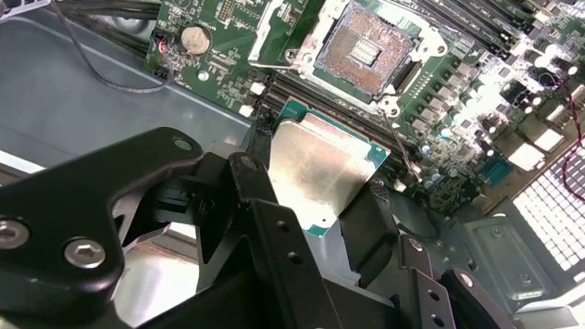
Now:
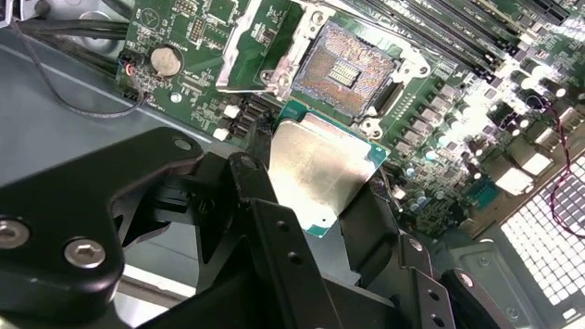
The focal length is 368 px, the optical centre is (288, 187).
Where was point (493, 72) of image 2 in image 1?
[508, 50]
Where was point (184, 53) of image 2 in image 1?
[213, 32]
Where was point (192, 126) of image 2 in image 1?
[217, 104]
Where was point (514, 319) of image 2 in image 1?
[526, 283]
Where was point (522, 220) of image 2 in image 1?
[534, 193]
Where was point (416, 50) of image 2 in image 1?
[434, 29]
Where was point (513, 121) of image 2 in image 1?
[525, 99]
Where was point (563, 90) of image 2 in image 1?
[574, 68]
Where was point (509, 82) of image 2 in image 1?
[523, 61]
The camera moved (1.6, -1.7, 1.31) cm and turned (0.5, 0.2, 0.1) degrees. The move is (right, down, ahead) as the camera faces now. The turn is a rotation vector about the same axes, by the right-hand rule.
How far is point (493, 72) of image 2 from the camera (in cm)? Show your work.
Same point in image 1: (508, 50)
Lens distortion: small
Corrected for the turn = (508, 50) rotated by (-0.5, -0.2, -0.1) degrees = (505, 54)
Parallax in y = 54 − 72 = -18 px
Pixels from centre = 54 − 187 = -133 px
Depth = (focal length × move down − pixels from centre × move ahead) / parallax = (368 × (-1.7) − (-133) × 1.31) / (-18) = (-625.6 − (-174.23)) / (-18) = -451.37 / (-18) = 25.1 cm
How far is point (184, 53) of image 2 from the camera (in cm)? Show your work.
Same point in image 1: (213, 32)
Lens distortion: small
Corrected for the turn = (213, 32) rotated by (-0.5, -0.2, -0.1) degrees = (212, 36)
Parallax in x = 212 − 184 = 28 px
Pixels from centre = 212 − 288 = -76 px
Depth = (focal length × move right − pixels from centre × move ahead) / parallax = (368 × 1.6 − (-76) × 1.31) / 28 = (588.8 − (-99.56)) / 28 = 688.36 / 28 = 24.6 cm
